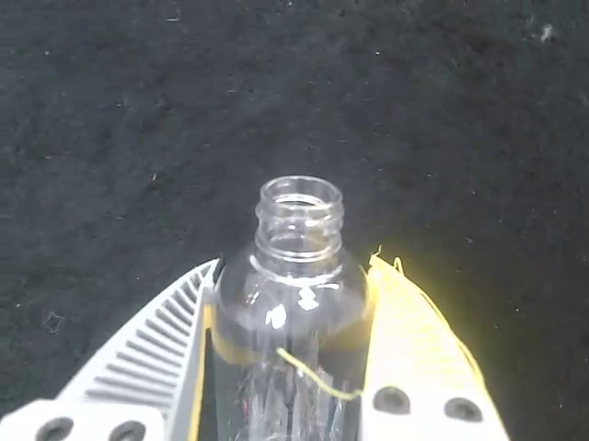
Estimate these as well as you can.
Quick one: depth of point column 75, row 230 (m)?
0.175 m
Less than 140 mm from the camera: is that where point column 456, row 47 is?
no
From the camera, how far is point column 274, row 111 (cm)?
18.7 cm
